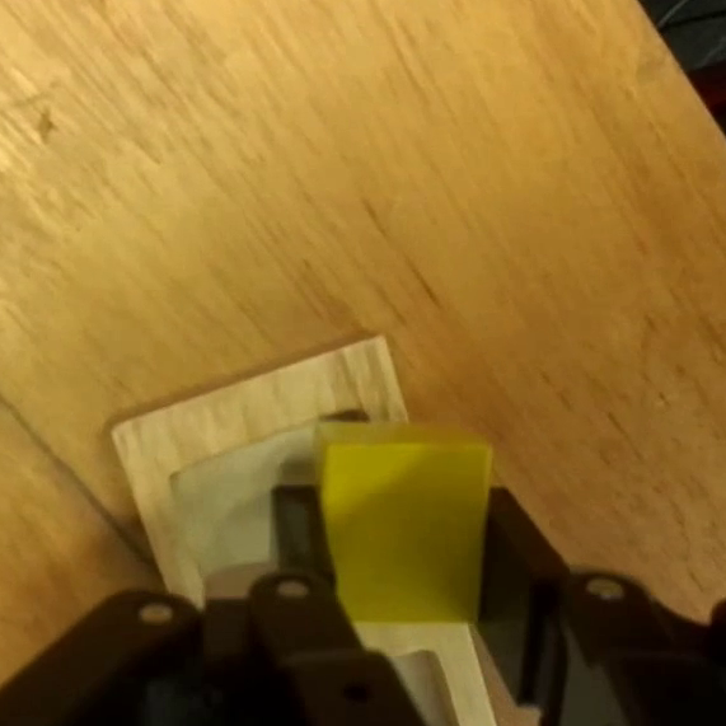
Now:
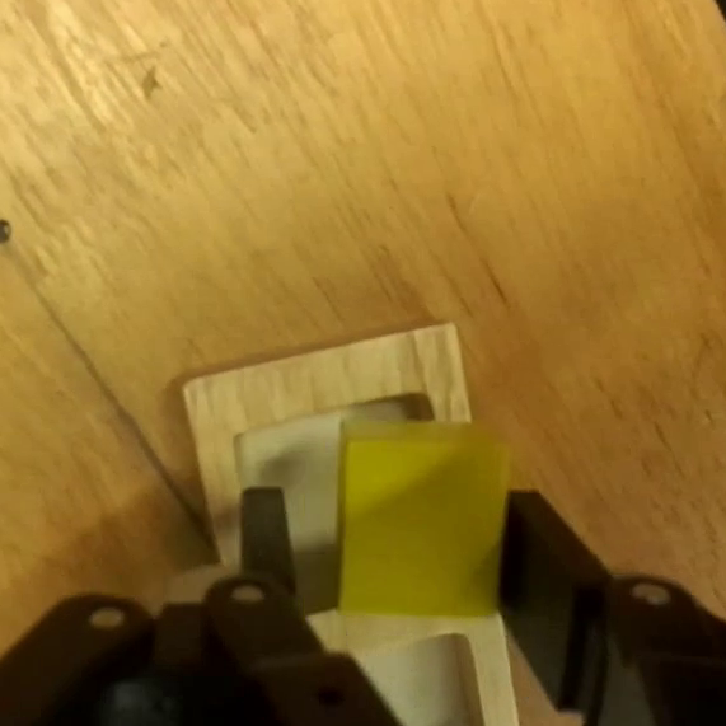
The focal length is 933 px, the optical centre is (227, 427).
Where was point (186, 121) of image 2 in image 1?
[86, 159]
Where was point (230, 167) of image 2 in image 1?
[138, 200]
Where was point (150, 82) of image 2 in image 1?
[45, 124]
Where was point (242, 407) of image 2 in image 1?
[174, 444]
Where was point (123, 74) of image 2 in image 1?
[17, 119]
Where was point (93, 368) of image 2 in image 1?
[22, 419]
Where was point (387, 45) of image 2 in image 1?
[283, 58]
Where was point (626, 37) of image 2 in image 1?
[530, 21]
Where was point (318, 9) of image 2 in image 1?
[208, 30]
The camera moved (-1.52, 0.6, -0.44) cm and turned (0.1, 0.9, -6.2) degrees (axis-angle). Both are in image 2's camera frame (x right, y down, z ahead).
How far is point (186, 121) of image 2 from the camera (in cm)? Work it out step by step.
Same point in image 1: (86, 159)
Lens distortion: small
Without the rotation = (86, 159) rotated by (-0.1, -0.9, 6.2) degrees = (101, 146)
Disparity in x = 101 - 186 = -85 px
Pixels from centre = 101 - 227 = -126 px
Depth = (focal length * move right - pixels from centre * move ahead) / disparity = (933 * (-1.52) - (-126) * (-0.44)) / (-85) = (-1418.16 - 55.44) / (-85) = -1473.6 / (-85) = 17.3 cm
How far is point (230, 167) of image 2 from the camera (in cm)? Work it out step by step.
Same point in image 1: (138, 200)
Lens distortion: small
Without the rotation = (138, 200) rotated by (-0.1, -0.9, 6.2) degrees = (148, 192)
Disparity in x = 148 - 230 = -82 px
Pixels from centre = 148 - 227 = -79 px
Depth = (focal length * move right - pixels from centre * move ahead) / disparity = (933 * (-1.52) - (-79) * (-0.44)) / (-82) = (-1418.16 - 34.76) / (-82) = -1452.92 / (-82) = 17.7 cm
